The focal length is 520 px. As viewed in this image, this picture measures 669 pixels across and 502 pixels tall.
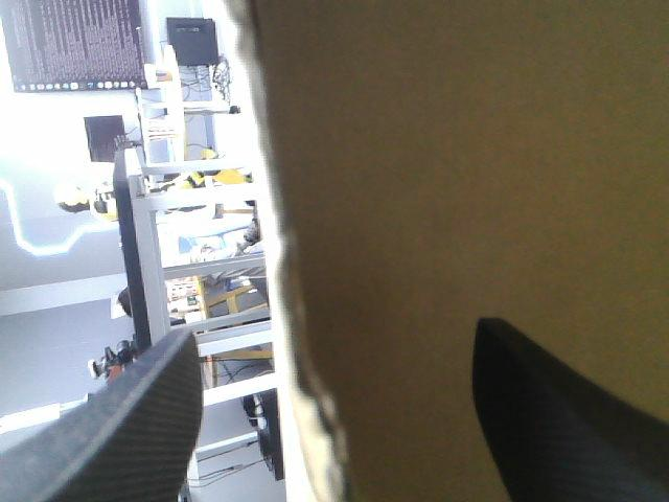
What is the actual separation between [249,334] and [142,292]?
0.510 metres

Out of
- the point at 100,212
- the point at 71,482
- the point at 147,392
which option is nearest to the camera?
the point at 71,482

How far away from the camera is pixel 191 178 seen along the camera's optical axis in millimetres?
3582

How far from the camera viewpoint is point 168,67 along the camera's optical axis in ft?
11.341

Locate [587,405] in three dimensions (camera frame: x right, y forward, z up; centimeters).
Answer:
(3.9, 8.0, -2.8)

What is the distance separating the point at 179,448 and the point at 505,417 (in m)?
0.065

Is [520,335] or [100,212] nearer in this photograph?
[520,335]

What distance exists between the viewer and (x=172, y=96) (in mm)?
3459

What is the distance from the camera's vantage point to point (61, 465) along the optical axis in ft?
0.222

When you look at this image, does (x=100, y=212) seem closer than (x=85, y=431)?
No

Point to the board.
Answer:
(469,157)

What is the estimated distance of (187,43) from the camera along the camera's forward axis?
17.645 ft

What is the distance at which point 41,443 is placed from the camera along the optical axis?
0.243 feet

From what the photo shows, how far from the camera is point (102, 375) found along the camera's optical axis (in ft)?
7.700

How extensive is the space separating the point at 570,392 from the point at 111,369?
2.327 meters

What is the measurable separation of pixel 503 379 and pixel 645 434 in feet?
0.101

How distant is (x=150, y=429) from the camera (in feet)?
0.299

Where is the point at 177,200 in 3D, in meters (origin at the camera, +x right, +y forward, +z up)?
(-0.529, 1.787, 0.086)
